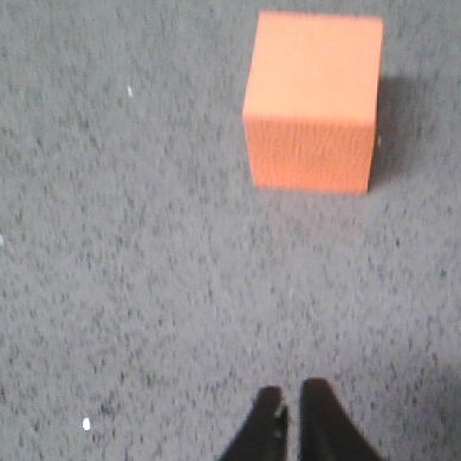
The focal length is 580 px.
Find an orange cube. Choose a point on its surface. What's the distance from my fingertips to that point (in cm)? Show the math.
Where the fingertips would meet: pixel (305, 428), depth ≈ 11.7 cm
Orange cube: pixel (309, 114), depth ≈ 25.3 cm
Forward = object depth − fingertip depth = 25.3 − 11.7 = 13.6 cm
Right of the fingertips ≈ 0.5 cm
Down from the fingertips ≈ -9.9 cm
Distance = √(forward² + right² + down²) = √(13.6² + 0.5² + (-9.9)²) = 16.8 cm
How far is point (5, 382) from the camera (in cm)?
26.9
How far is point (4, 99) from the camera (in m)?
0.34
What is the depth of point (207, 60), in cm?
34.6
